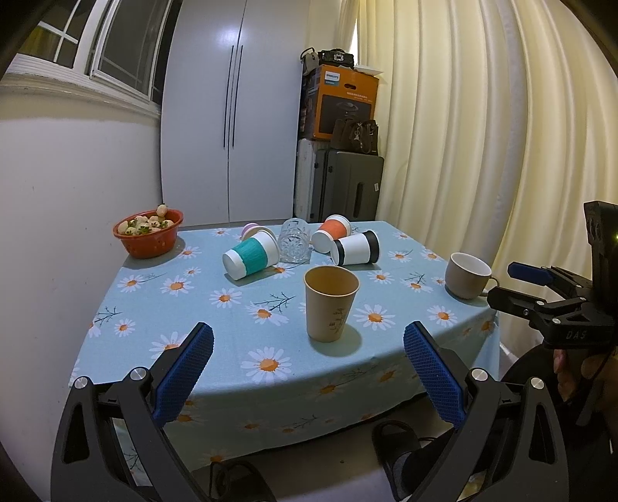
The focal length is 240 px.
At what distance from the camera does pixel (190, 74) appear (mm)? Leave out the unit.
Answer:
1114
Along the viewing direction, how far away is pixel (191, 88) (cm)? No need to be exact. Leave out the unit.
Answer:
117
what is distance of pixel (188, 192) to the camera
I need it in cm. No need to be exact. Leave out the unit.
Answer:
152
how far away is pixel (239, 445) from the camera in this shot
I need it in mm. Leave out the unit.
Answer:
293
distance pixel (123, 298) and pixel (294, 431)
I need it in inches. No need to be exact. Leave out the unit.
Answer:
15
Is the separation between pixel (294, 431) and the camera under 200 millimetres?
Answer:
no
